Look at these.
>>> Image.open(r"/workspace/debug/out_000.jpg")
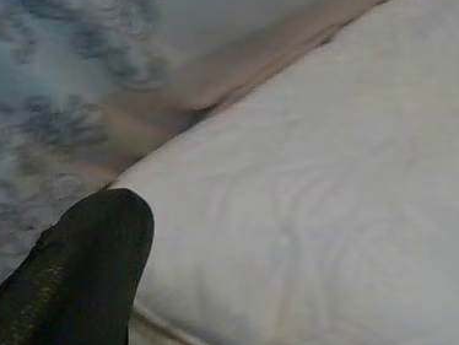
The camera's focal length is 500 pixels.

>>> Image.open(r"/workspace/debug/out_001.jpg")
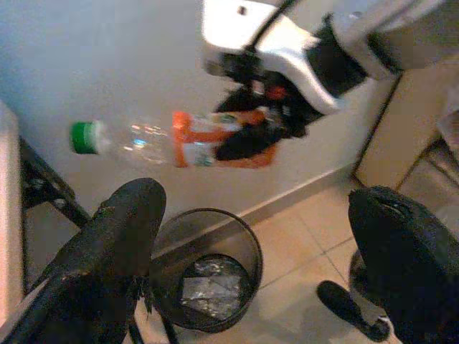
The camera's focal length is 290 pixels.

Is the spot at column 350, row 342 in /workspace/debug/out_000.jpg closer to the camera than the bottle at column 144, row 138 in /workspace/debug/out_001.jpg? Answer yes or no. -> no
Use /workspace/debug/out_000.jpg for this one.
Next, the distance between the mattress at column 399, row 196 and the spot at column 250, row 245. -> about 0.153 m
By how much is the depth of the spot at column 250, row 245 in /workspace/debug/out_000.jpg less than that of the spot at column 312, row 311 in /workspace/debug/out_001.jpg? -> 0.333 m
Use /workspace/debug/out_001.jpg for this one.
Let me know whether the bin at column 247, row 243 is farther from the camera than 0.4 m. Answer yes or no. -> yes
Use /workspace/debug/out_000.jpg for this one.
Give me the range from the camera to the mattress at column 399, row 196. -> about 0.479 m
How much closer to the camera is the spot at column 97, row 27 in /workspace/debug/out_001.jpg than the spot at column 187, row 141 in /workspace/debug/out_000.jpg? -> 0.327 m
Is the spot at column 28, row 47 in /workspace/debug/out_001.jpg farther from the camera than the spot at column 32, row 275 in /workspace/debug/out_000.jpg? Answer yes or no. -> yes
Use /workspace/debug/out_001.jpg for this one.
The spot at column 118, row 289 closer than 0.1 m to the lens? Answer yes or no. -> yes
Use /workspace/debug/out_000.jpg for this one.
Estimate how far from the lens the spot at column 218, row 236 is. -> about 0.500 m
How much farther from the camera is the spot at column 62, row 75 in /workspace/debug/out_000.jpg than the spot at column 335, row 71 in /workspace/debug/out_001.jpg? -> 0.406 m
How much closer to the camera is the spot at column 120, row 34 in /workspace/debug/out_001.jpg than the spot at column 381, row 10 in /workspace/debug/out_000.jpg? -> 0.596 m
